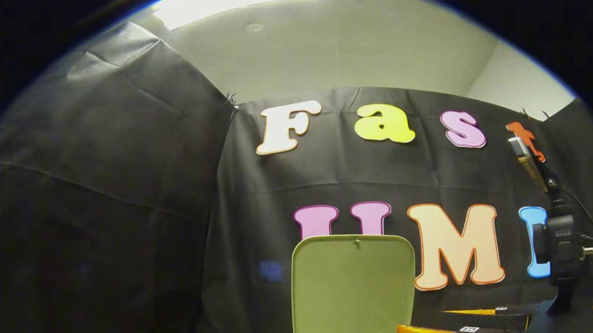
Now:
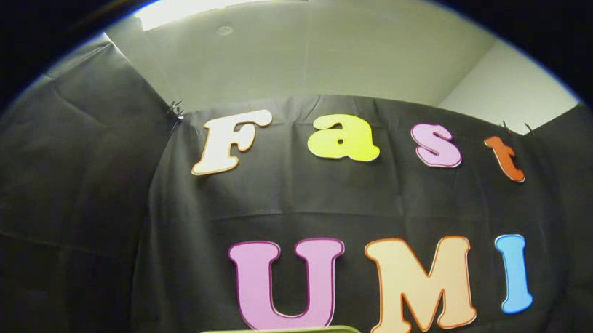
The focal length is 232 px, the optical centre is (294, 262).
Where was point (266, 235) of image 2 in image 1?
[326, 200]
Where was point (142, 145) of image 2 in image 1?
[208, 130]
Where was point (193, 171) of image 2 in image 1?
[257, 151]
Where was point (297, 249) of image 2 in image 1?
[353, 211]
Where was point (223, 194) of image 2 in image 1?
[286, 169]
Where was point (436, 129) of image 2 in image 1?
[462, 115]
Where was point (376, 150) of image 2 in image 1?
[412, 134]
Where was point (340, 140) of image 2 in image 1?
[381, 125]
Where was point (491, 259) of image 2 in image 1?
[516, 226]
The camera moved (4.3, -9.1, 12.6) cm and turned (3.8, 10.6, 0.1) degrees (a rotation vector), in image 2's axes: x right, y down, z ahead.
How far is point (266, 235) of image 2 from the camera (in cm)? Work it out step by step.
In image 1: (326, 200)
Lens distortion: too large to triangulate
Estimated depth ≈ 61.0 cm
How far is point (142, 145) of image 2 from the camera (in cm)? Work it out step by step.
In image 1: (208, 130)
Lens distortion: too large to triangulate
Estimated depth ≈ 55.4 cm
